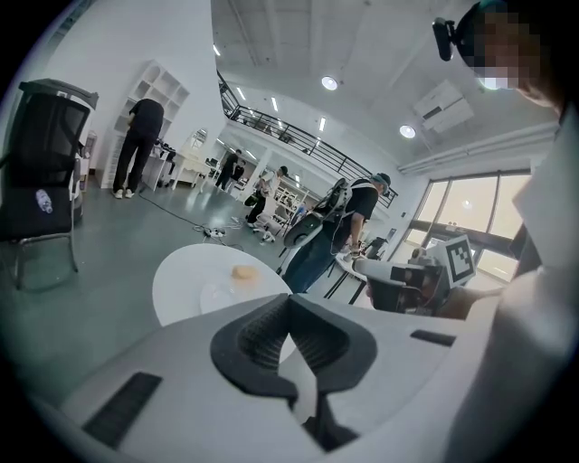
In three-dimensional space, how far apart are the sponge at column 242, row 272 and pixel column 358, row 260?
41.3cm
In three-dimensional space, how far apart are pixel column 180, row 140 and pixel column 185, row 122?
40.8cm
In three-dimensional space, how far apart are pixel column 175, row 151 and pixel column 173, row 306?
339.4cm
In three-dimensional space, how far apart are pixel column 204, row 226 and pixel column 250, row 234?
96.7cm
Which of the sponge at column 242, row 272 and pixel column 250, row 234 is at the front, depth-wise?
the sponge at column 242, row 272
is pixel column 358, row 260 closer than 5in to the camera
no
